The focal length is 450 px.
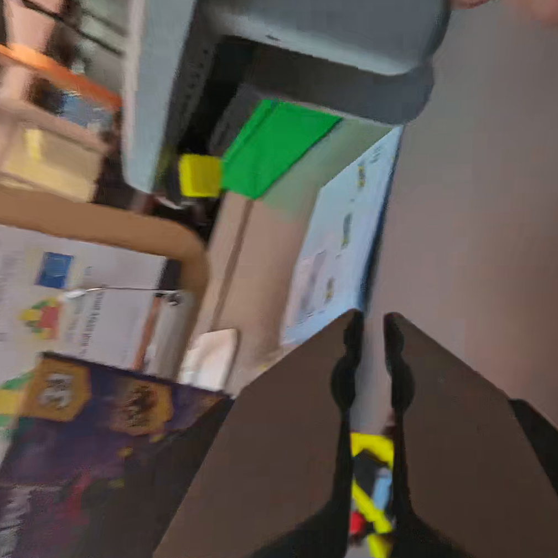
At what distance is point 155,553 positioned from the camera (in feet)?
0.213

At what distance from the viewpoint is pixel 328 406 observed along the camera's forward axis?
90mm

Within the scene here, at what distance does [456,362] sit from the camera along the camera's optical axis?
9.8 centimetres

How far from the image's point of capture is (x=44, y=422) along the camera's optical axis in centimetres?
28.2

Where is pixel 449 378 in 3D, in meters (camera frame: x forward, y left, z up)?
(0.092, -0.039, -0.022)

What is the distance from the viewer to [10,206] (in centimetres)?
45.1

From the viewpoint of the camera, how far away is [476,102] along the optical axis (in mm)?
225

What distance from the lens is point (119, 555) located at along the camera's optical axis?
6.6 cm

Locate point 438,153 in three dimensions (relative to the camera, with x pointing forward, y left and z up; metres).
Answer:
(0.239, -0.087, 0.065)

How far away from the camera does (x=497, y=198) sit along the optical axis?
182 mm

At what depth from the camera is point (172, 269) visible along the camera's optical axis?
0.416 m
